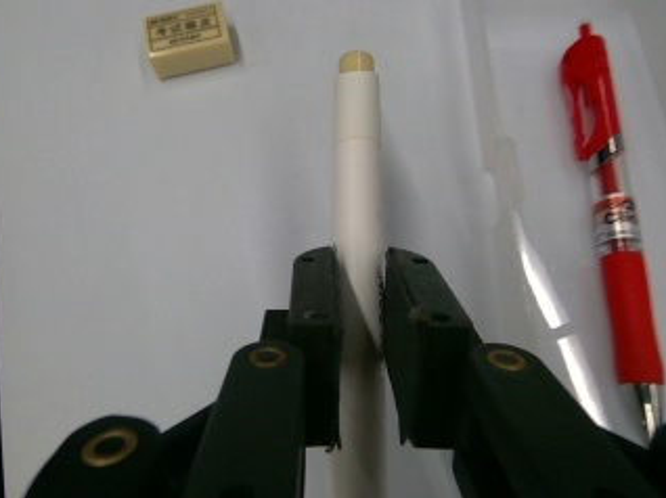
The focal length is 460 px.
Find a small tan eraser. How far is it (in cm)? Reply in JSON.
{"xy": [189, 38], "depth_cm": 17.5}
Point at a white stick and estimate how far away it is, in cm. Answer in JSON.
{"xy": [359, 461], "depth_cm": 8.4}
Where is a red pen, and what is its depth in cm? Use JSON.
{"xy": [587, 80], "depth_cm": 16.1}
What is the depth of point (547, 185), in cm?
15.8
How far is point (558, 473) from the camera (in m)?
0.05
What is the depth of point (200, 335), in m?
0.15
